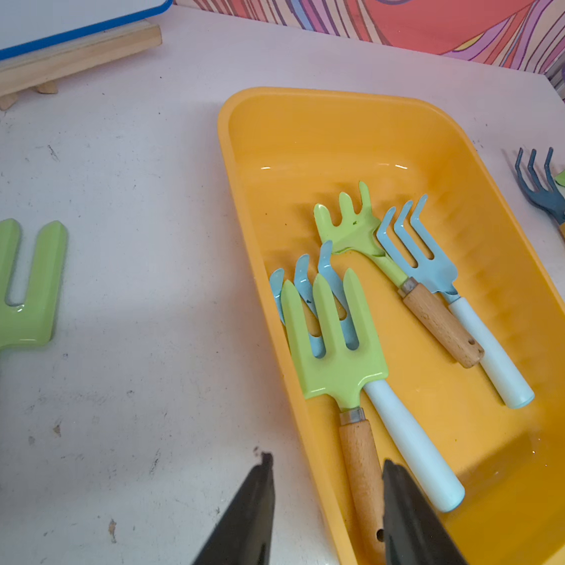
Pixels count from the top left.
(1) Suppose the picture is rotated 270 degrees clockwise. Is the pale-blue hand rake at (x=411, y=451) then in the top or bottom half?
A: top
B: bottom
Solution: A
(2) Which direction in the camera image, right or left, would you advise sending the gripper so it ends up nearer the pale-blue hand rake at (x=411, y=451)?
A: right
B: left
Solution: A
